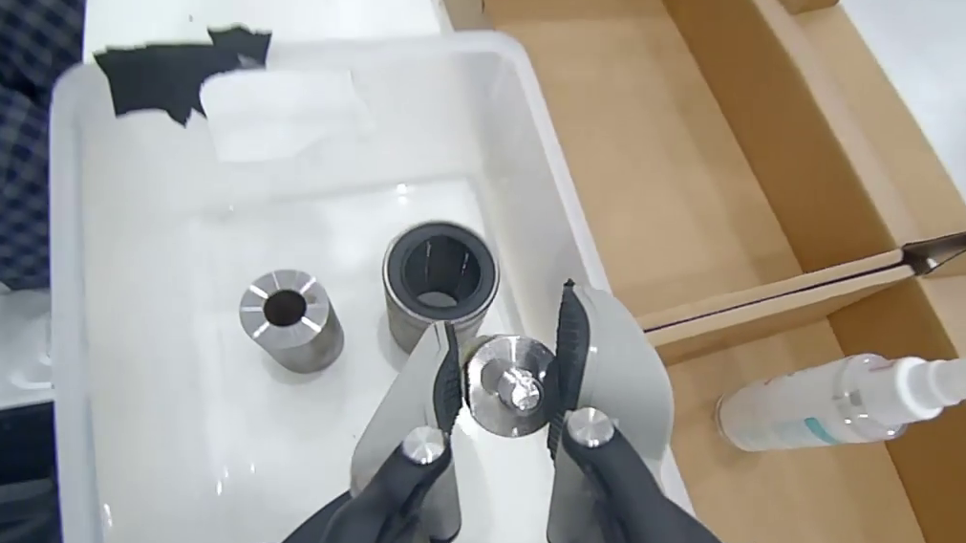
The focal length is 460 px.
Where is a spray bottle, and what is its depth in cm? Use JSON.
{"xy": [846, 402], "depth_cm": 19.6}
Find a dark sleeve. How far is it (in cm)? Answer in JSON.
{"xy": [438, 290], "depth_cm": 24.1}
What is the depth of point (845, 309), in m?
0.313
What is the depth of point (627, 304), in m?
0.295
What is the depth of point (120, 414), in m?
0.162
